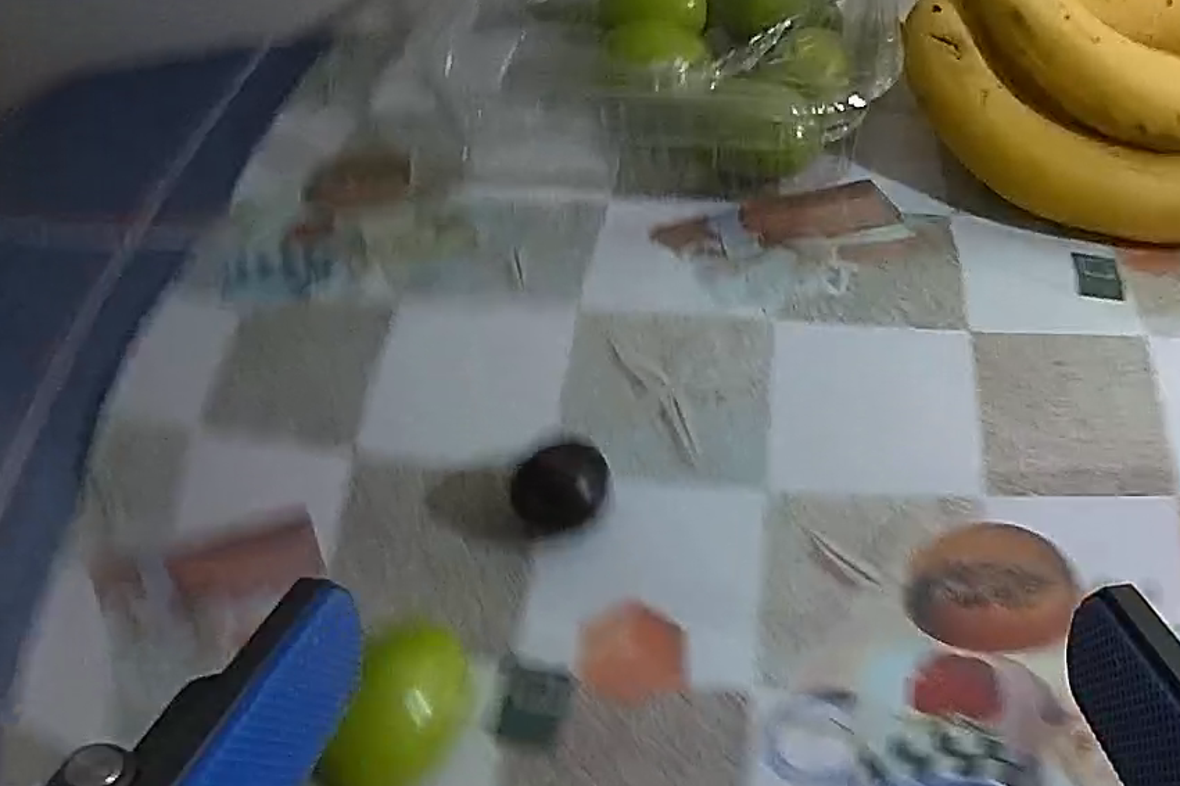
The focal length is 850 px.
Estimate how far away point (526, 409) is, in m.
0.272
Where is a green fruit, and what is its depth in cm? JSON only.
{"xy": [404, 720], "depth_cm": 18.6}
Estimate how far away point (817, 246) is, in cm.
31.1
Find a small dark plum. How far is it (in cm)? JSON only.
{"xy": [558, 488], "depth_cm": 23.4}
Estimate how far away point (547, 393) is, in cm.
27.5
